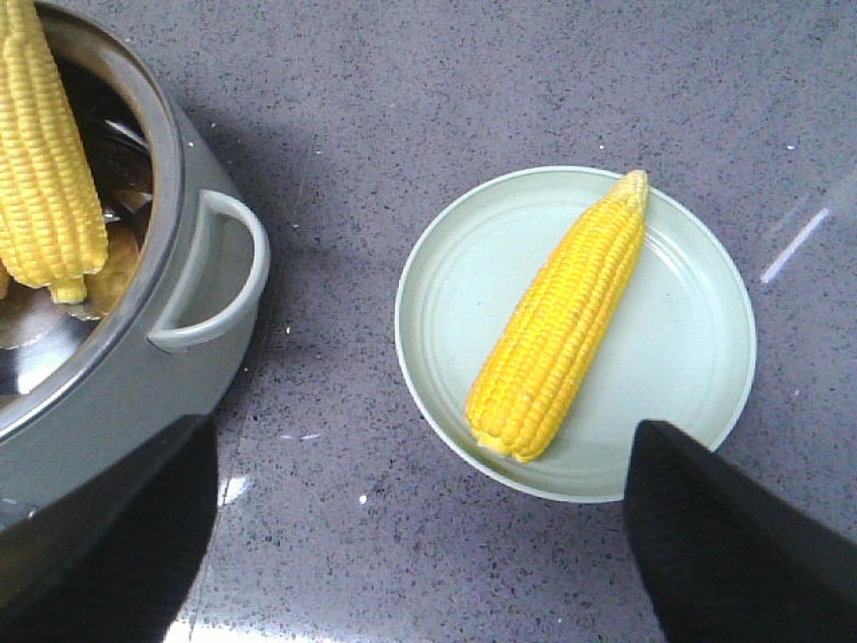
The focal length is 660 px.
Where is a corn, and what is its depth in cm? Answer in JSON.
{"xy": [525, 389], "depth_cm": 33.8}
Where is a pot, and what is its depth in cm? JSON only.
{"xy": [94, 421], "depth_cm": 28.3}
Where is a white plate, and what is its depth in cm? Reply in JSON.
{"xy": [676, 355], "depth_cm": 38.5}
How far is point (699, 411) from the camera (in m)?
0.365
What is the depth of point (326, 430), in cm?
38.7
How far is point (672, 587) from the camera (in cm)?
10.4
